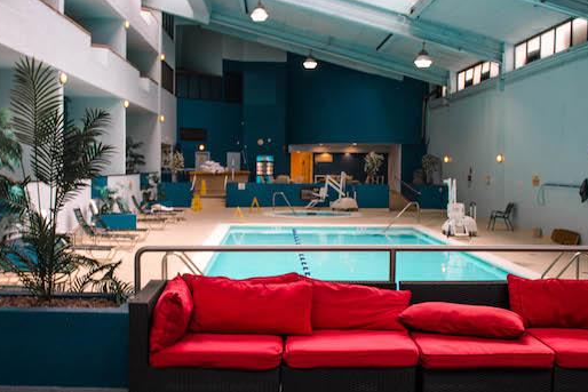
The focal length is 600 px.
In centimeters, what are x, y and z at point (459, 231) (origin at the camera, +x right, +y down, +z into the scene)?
(355, 76, 1300)

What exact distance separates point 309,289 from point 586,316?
179 cm

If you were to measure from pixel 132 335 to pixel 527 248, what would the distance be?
271 cm

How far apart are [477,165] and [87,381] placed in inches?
631

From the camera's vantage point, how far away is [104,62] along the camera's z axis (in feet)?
47.2

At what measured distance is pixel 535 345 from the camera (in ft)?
11.4

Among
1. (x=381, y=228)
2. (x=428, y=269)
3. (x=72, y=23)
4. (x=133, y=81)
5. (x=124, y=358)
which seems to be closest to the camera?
(x=124, y=358)

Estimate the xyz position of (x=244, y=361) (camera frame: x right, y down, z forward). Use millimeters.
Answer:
(-275, 912, 3289)

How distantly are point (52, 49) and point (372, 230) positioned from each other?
807cm

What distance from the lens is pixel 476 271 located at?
31.2ft

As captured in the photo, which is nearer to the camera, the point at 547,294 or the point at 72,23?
the point at 547,294

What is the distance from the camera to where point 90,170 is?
14.3 feet

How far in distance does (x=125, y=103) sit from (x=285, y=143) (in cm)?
1147

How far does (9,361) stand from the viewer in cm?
360

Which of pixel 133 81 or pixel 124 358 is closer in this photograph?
pixel 124 358

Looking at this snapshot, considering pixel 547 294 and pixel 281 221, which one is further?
pixel 281 221

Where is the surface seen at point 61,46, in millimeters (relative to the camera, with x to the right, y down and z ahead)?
(-4488, -2888, 11360)

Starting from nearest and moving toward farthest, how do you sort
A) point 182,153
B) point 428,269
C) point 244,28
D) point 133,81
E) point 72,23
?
point 428,269
point 72,23
point 133,81
point 244,28
point 182,153

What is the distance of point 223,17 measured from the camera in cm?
2043

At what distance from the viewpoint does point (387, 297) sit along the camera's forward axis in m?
3.89

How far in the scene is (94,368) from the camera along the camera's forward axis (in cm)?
362

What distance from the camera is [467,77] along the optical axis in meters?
19.3

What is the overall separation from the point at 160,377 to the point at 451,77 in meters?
18.9
